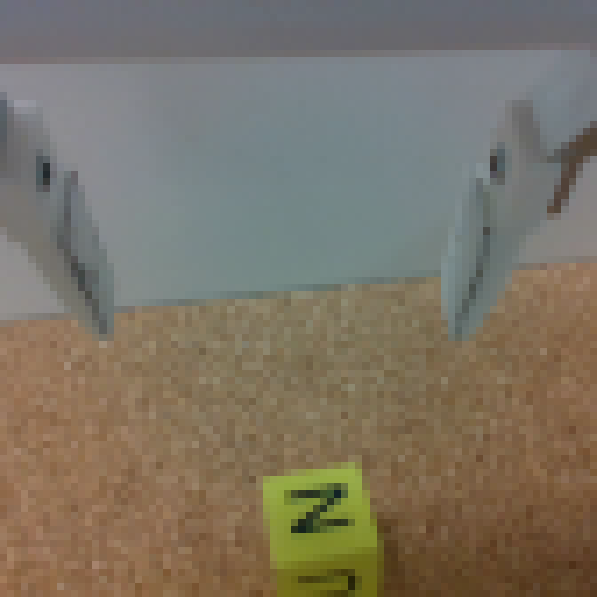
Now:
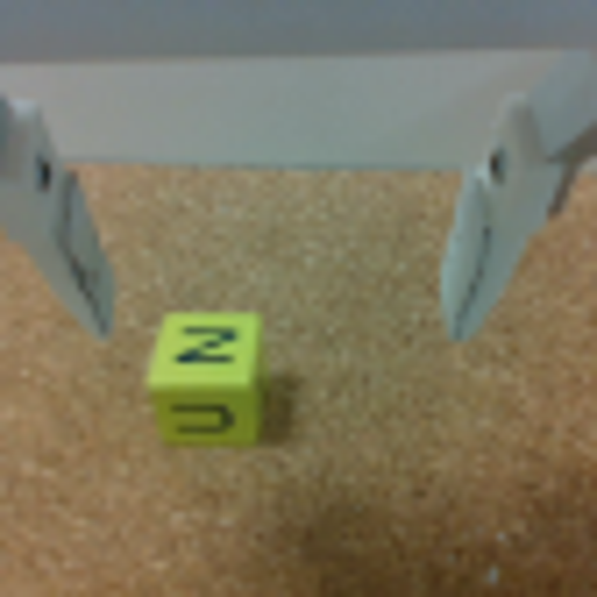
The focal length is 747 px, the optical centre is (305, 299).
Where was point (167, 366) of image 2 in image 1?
[285, 540]
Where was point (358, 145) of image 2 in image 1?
[361, 260]
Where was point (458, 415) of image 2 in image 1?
[558, 528]
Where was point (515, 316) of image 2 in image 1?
[568, 413]
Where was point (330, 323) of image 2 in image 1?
[400, 451]
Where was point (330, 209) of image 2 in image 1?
[352, 328]
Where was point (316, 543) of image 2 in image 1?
out of view
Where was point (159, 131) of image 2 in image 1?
[160, 272]
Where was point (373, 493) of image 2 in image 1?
out of view
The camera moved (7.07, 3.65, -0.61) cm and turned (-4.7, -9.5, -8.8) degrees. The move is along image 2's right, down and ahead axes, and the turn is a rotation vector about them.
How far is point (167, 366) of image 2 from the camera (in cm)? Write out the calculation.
Same point in image 1: (285, 540)
Lens distortion: small
Without the rotation = (285, 540) rotated by (4.7, 9.5, 8.8) degrees = (377, 479)
Shift in x = 377 - 167 = 210 px
Pixels from centre = 377 - 305 = 72 px
Depth = (focal length × move right - pixels from centre × move ahead) / shift = (747 × 7.07 - 72 × (-0.61)) / 210 = (5281.29 - (-43.92)) / 210 = 5325.21 / 210 = 25.4 cm
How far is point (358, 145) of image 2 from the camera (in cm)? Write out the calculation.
Same point in image 1: (361, 260)
Lens distortion: small
Without the rotation = (361, 260) rotated by (4.7, 9.5, 8.8) degrees = (499, 215)
Shift in x = 499 - 358 = 141 px
Pixels from centre = 499 - 305 = 194 px
Depth = (focal length × move right - pixels from centre × move ahead) / shift = (747 × 7.07 - 194 × (-0.61)) / 141 = (5281.29 - (-118.34)) / 141 = 5399.63 / 141 = 38.3 cm
